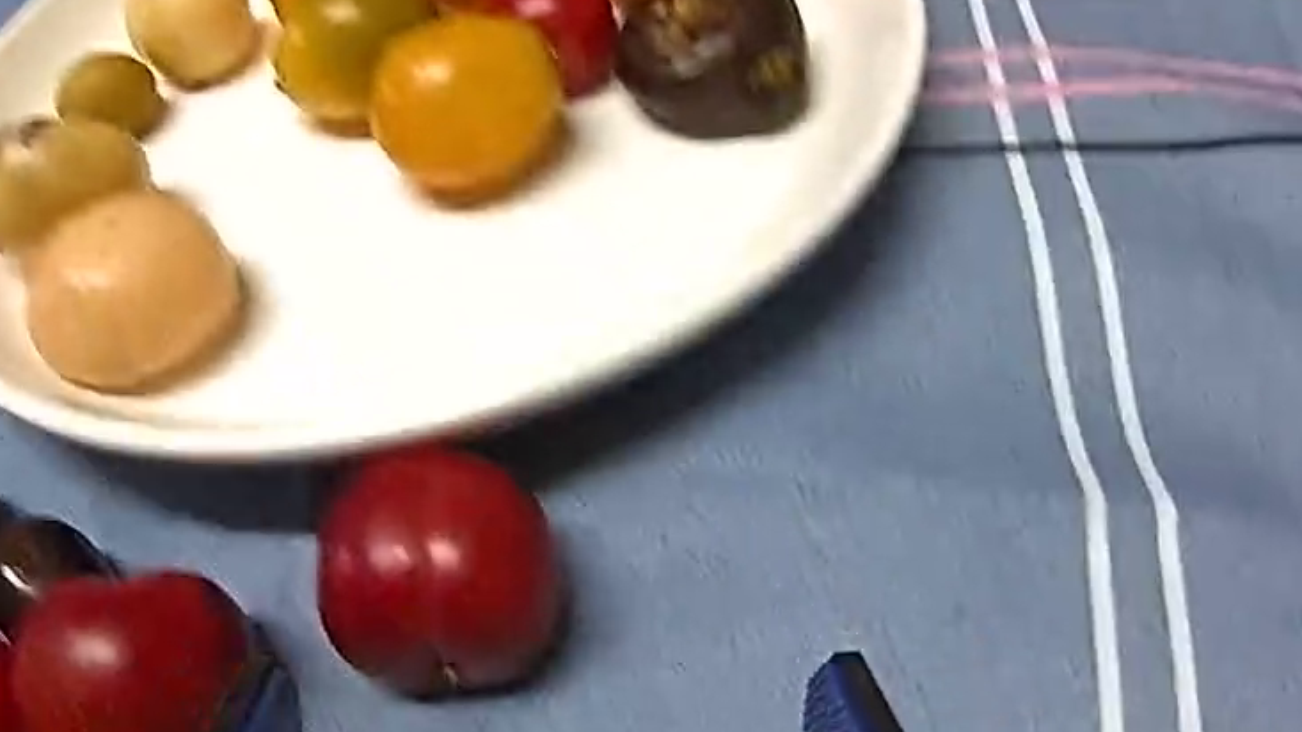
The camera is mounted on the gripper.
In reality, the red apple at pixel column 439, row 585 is 3.7 centimeters wide.
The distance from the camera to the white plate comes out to 22.6 centimeters.
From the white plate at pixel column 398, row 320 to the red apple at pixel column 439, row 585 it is 8.2 centimeters.
